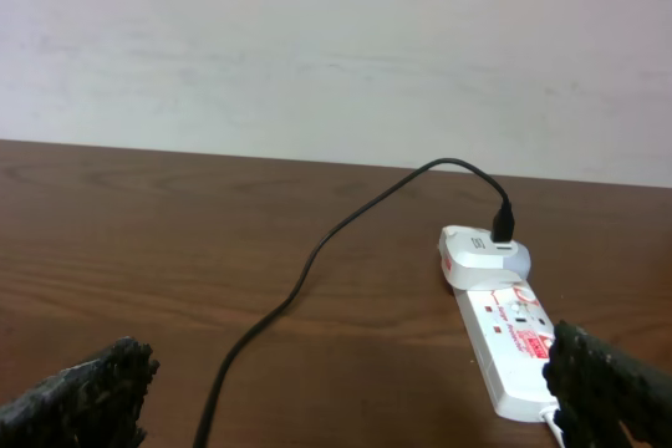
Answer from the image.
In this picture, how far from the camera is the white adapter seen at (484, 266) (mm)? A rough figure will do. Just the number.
329
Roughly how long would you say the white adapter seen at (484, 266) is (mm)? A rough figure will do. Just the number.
156
